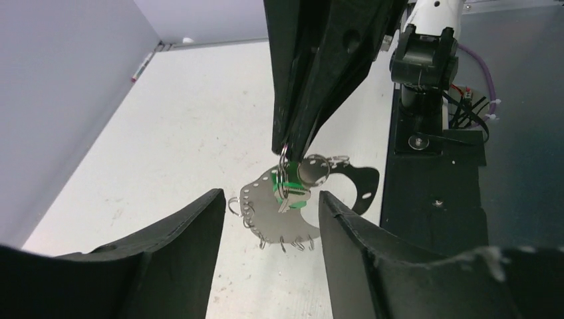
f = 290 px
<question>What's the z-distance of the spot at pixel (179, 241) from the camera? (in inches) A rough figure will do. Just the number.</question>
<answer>3</answer>
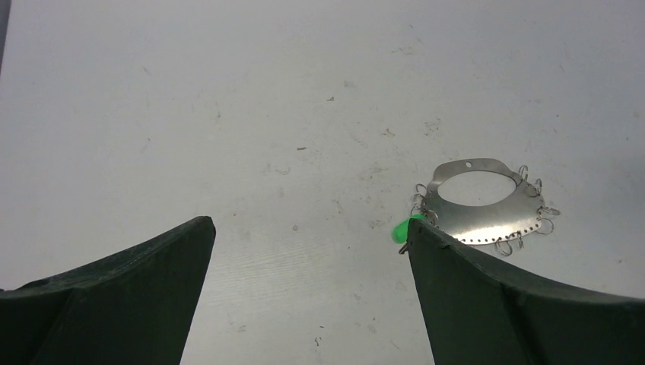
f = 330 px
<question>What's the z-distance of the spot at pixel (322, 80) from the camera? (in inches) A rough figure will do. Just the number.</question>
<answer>19</answer>
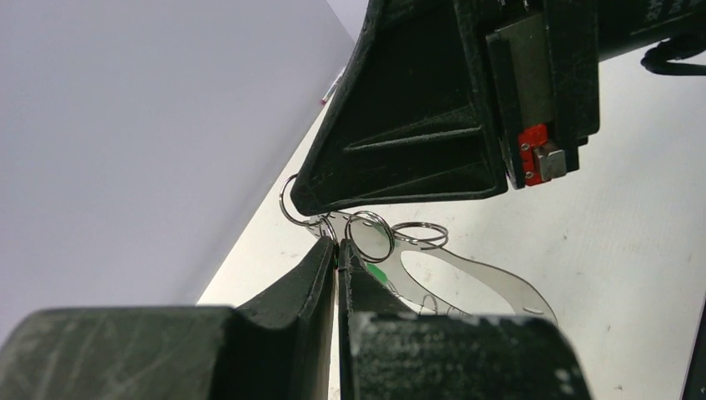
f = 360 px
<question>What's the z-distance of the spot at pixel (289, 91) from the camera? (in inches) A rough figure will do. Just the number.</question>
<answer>33</answer>
